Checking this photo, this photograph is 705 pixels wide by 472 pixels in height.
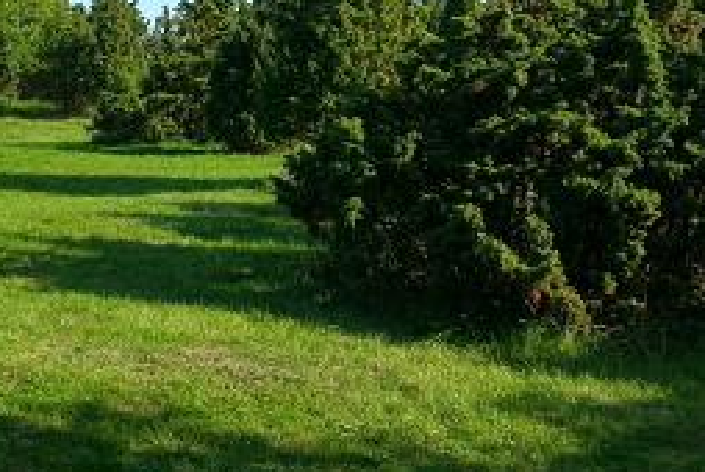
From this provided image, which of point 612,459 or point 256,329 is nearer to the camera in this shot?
point 612,459

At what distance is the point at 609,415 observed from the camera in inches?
365

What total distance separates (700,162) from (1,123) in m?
52.0

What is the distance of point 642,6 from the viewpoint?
12.5 m

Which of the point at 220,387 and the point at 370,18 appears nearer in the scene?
the point at 220,387

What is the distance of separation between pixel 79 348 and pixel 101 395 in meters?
1.53

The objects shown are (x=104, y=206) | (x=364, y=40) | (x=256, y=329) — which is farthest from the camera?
(x=364, y=40)

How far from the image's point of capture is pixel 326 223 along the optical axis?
1431 cm

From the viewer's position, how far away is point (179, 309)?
12.2 meters

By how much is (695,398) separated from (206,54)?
119ft

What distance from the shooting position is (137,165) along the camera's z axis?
107 ft

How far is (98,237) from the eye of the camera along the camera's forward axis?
1727 cm

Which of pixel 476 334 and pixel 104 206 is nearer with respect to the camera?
pixel 476 334

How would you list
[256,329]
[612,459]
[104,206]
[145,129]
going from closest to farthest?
[612,459] < [256,329] < [104,206] < [145,129]

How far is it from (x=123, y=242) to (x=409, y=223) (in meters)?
5.26

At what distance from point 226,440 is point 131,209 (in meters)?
13.0

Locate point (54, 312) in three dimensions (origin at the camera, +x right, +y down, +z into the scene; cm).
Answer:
(-265, 69, 1195)

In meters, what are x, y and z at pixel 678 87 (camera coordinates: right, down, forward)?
(2.93, -1.36, 12.62)

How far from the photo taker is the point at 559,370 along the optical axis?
10591 millimetres

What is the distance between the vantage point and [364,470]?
7.73m

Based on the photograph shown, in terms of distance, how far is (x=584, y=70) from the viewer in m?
12.3

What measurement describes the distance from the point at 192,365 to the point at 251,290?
350 centimetres

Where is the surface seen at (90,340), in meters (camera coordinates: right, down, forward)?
(-2.10, 0.84, 10.80)
